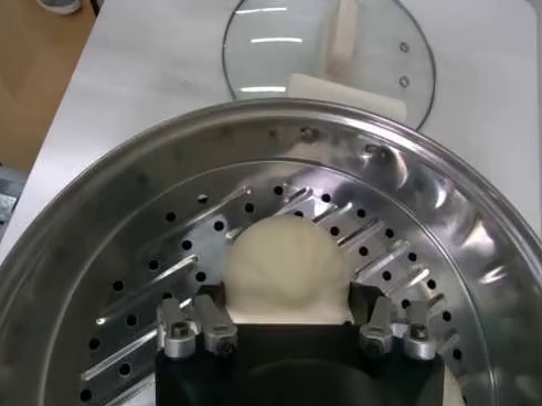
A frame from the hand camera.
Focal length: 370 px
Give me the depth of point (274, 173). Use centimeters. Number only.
25.7

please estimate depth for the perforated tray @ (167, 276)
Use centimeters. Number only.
23.5

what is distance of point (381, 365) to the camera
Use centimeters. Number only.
14.1

